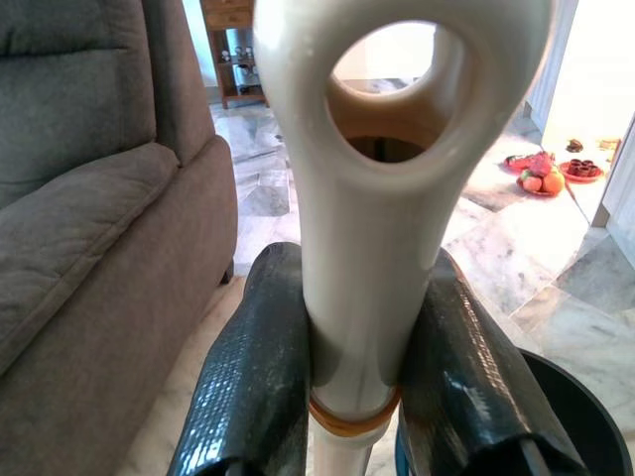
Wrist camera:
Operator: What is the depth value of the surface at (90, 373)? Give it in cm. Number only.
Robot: 59.0
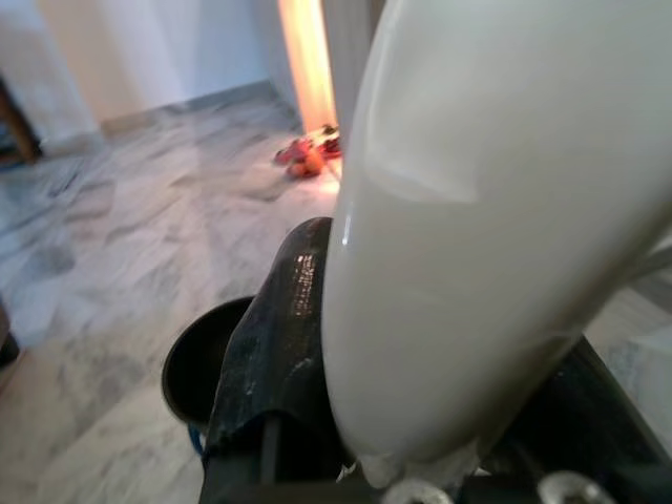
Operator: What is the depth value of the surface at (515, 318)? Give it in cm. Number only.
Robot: 5.7
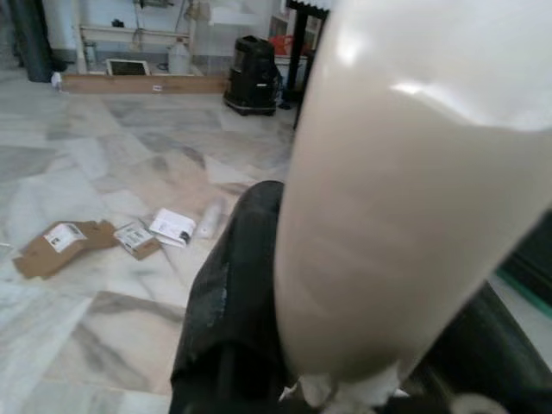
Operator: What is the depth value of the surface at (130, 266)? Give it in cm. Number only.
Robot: 103.1
